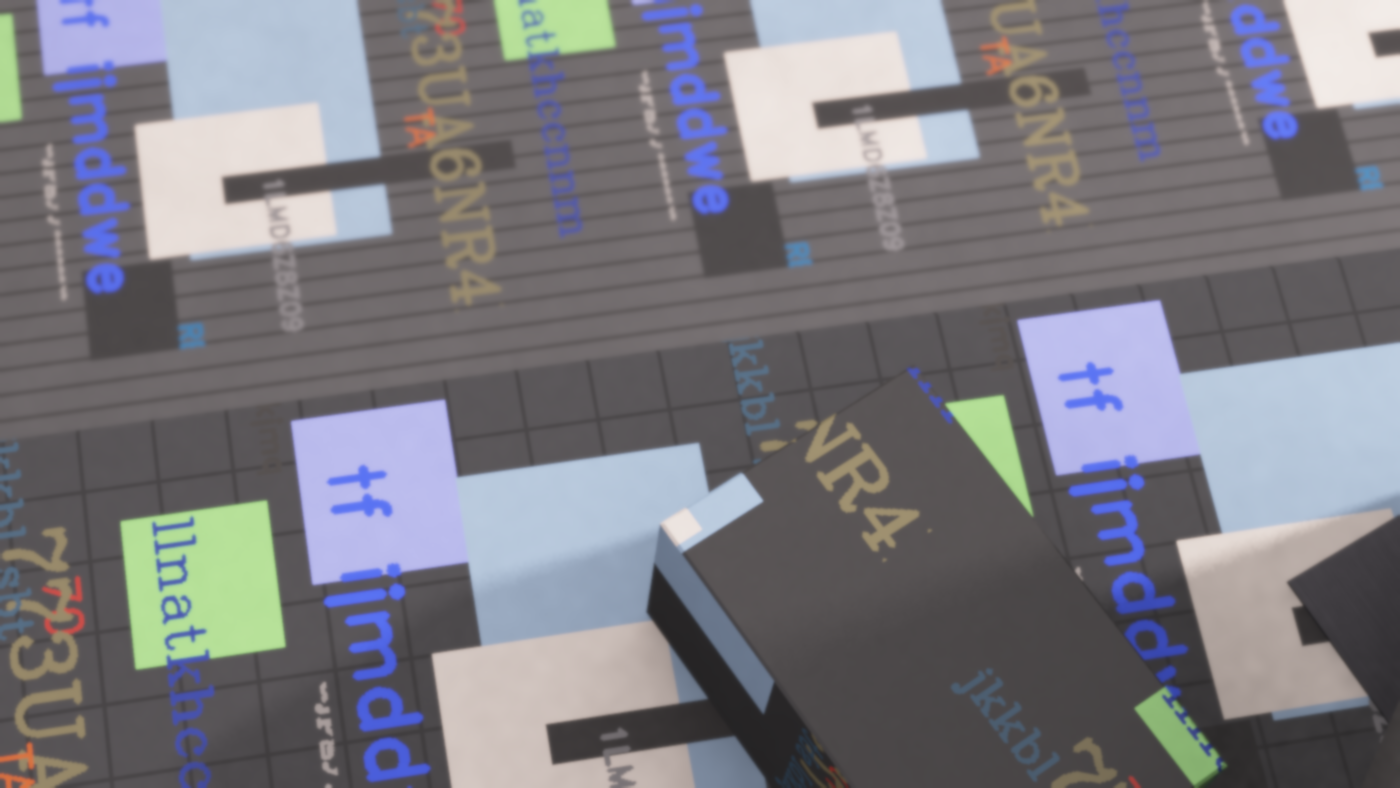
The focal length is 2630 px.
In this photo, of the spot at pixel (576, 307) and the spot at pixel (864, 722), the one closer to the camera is the spot at pixel (864, 722).
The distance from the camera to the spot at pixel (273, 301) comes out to 57in.
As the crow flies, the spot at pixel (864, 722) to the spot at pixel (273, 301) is 35in.
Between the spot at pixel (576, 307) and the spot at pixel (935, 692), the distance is 34in.
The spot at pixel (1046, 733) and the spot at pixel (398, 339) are 35in apart.
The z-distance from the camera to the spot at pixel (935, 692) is 25in.
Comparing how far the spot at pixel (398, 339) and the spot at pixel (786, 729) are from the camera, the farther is the spot at pixel (398, 339).
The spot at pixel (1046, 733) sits 24in from the camera.
